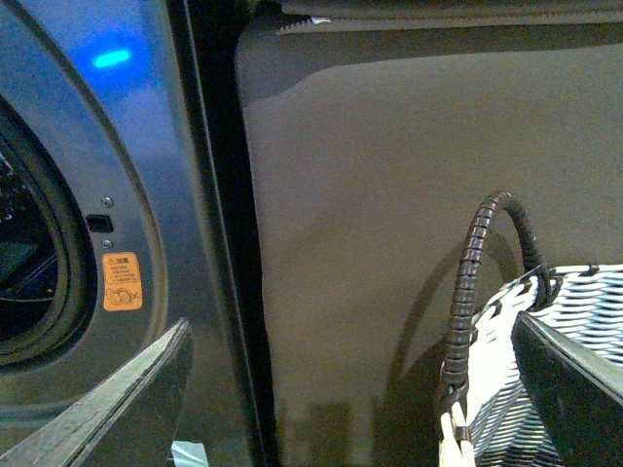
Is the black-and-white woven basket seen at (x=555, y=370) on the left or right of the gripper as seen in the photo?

Right!

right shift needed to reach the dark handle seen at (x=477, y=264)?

yes

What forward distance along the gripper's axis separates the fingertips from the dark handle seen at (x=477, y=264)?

About 0.088 meters.

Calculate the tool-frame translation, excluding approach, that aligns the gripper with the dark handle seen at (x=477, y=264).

0.076 meters right, 0.040 meters down.

